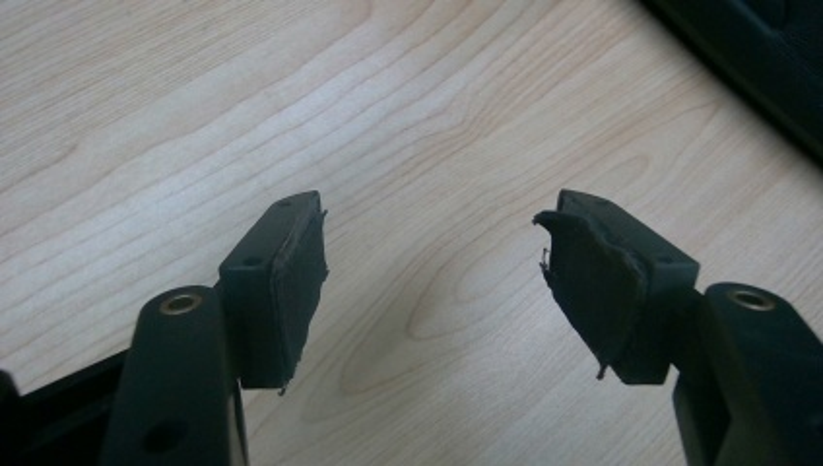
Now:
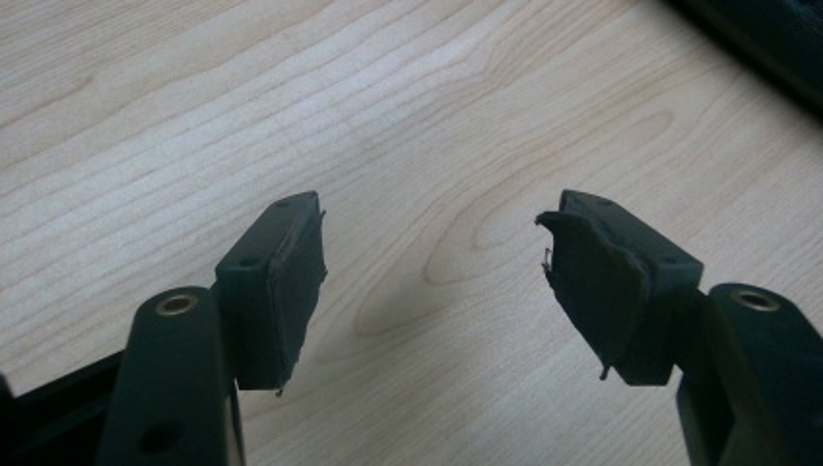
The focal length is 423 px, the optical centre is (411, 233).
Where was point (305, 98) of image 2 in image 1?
[287, 156]
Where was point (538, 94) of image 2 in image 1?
[516, 143]
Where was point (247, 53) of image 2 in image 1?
[229, 113]
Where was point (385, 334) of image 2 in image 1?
[370, 392]
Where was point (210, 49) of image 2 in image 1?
[193, 111]
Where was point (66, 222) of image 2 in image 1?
[55, 291]
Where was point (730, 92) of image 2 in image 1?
[704, 133]
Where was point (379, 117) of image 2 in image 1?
[360, 173]
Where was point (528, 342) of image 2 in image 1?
[510, 393]
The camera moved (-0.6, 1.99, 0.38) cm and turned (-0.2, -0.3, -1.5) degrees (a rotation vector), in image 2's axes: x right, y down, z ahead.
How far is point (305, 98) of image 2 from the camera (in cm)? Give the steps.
Match in image 1: (287, 156)
Lens distortion: small
Without the rotation = (287, 156) rotated by (0.2, 0.3, 1.5) degrees = (291, 151)
Shift in y = 151 - 98 = 53 px
Pixels from centre = 151 - 233 = -82 px
Depth = (focal length × move down - pixels from centre × move ahead) / shift = (423 × 1.99 - (-82) × 0.38) / 53 = (841.77 - (-31.16)) / 53 = 872.93 / 53 = 16.5 cm
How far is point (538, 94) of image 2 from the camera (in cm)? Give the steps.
Match in image 1: (516, 143)
Lens distortion: small
Without the rotation = (516, 143) rotated by (0.2, 0.3, 1.5) degrees = (521, 144)
Shift in y = 144 - 94 = 50 px
Pixels from centre = 144 - 233 = -89 px
Depth = (focal length × move down - pixels from centre × move ahead) / shift = (423 × 1.99 - (-89) × 0.38) / 50 = (841.77 - (-33.82)) / 50 = 875.59 / 50 = 17.5 cm
